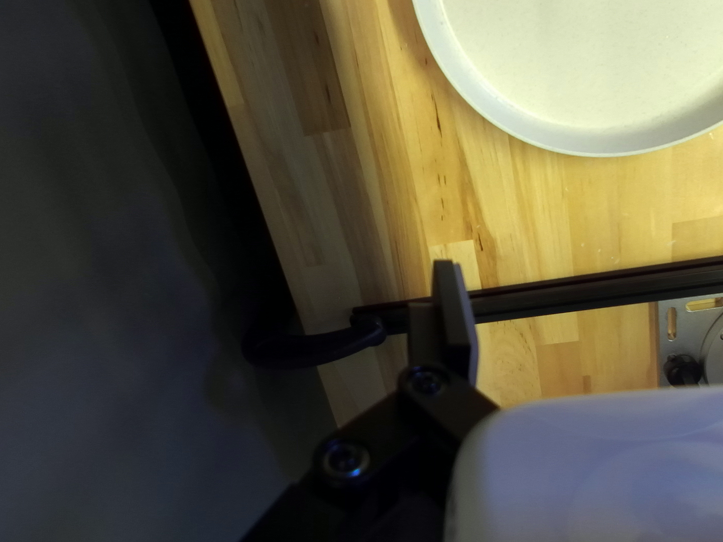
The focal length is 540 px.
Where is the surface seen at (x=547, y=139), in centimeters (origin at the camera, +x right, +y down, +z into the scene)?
(12.2, -8.7, 34.8)

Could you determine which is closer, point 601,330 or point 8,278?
point 8,278

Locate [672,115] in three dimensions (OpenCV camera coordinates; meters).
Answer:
(0.199, -0.099, 0.335)

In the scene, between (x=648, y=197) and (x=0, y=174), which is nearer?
(x=0, y=174)

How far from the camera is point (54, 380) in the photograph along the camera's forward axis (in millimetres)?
339

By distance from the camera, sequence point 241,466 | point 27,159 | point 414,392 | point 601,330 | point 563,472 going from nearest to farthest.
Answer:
1. point 563,472
2. point 414,392
3. point 27,159
4. point 601,330
5. point 241,466

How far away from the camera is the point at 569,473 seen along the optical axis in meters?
0.067

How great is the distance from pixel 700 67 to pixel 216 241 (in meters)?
0.412

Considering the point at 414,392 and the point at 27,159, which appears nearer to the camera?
the point at 414,392

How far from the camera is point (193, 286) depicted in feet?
1.582

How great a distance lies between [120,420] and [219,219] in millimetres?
217

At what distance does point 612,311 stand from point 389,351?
0.603ft

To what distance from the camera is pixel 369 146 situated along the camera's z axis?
0.384 meters

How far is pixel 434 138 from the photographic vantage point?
37.4cm

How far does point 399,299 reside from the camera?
0.437 m

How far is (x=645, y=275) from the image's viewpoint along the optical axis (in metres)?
0.386

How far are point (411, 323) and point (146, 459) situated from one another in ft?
1.125

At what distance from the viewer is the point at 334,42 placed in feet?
1.170

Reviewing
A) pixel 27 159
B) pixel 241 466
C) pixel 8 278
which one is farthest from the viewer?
pixel 241 466

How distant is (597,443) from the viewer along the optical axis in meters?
0.069

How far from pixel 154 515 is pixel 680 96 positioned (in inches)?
18.09

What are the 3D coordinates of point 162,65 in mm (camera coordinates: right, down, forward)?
(-172, -179, 482)

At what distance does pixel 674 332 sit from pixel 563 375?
92mm
